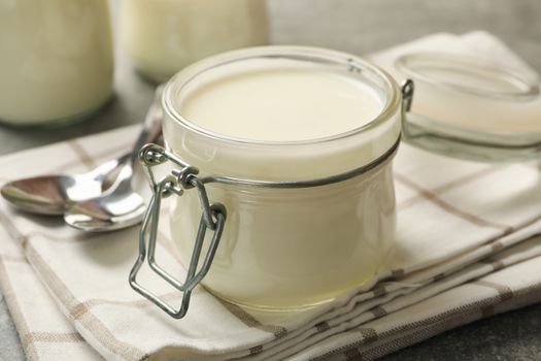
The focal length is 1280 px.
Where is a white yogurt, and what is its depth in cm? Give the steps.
Pixel: (282, 105)
Edge pixels: (179, 105), (381, 103)
Size in the image = √((381 − 179)² + (105 − 103)²) = 202 px
Actual size ≈ 7.7 cm
Depth = focal length × actual size ÷ size in the image = 1280 × 7.7 ÷ 202 = 48.8 cm
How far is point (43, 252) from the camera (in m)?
0.507
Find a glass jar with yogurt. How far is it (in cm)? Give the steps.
Pixel: (276, 176)
Edge pixels: (179, 317), (340, 53)
Size in the image = √((340 − 179)² + (317 − 53)²) = 309 px
Actual size ≈ 11.2 cm
Depth = focal length × actual size ÷ size in the image = 1280 × 11.2 ÷ 309 = 46.4 cm
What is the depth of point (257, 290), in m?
0.465
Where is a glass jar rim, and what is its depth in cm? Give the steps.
Pixel: (281, 54)
Edge pixels: (164, 89), (397, 87)
Size in the image = √((397 − 164)² + (89 − 87)²) = 233 px
Actual size ≈ 9.1 cm
Depth = focal length × actual size ÷ size in the image = 1280 × 9.1 ÷ 233 = 50.0 cm
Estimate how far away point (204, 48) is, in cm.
63.1
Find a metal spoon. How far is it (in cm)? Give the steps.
Pixel: (119, 193)
Edge pixels: (93, 231), (161, 88)
Size in the image = √((161 − 93)² + (231 − 88)²) = 158 px
Actual size ≈ 6.6 cm
Depth = focal length × actual size ÷ size in the image = 1280 × 6.6 ÷ 158 = 53.5 cm
